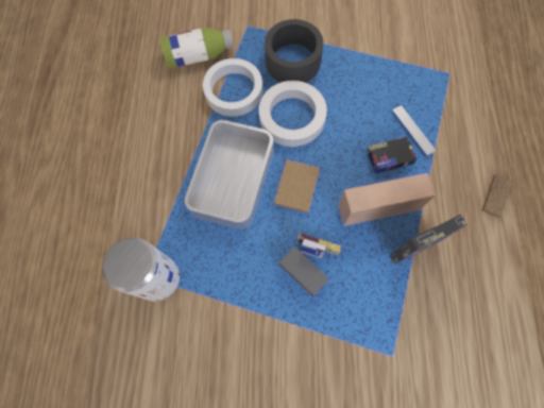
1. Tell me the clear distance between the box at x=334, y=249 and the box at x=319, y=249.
0.5 cm.
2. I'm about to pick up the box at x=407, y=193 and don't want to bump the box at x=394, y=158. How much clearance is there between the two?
3.8 cm.
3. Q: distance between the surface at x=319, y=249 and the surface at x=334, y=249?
4.1 cm.
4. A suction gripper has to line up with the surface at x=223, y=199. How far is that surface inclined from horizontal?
0 deg.
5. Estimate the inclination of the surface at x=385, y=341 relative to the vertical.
90 deg.
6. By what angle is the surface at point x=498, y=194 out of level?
0 deg.
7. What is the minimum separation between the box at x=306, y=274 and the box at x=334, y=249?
1.3 cm.
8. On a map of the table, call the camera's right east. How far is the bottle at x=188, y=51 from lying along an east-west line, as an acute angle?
15 deg.
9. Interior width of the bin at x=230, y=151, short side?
9.2 cm.
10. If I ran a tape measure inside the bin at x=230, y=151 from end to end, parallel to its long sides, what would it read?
14.6 cm.
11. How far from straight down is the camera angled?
19 deg.
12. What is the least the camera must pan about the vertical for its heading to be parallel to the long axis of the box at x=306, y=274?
42 deg.
